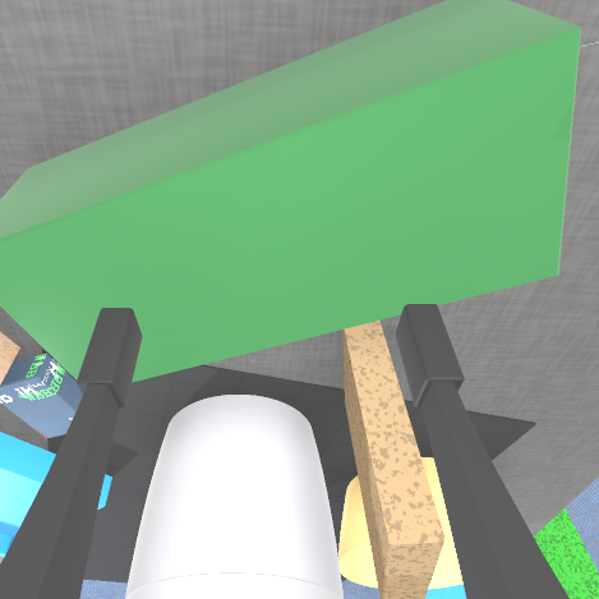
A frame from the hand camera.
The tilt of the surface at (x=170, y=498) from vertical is 2 deg.
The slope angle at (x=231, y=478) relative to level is 87 deg.
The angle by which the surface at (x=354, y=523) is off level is 75 deg.
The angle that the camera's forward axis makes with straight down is 42 deg.
